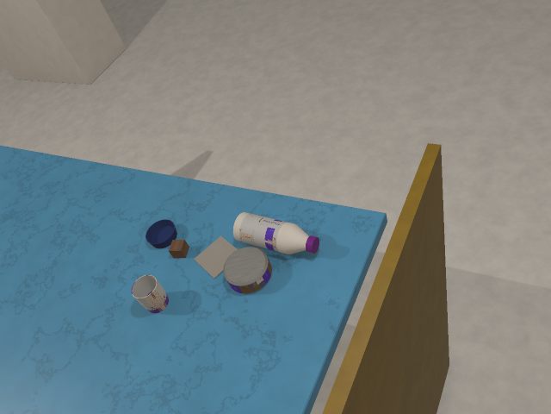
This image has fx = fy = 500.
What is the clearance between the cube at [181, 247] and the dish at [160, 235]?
1.6 cm
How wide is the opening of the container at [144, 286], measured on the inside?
4.7 cm
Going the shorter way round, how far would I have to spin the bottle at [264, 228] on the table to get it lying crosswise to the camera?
28 degrees
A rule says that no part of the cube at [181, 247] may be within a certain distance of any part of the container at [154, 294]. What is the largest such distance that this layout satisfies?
7.7 cm
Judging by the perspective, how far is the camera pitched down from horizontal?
45 degrees
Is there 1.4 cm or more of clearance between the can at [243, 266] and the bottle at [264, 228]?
No
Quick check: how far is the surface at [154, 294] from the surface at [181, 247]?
12.2 cm
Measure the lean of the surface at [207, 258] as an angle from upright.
90 degrees
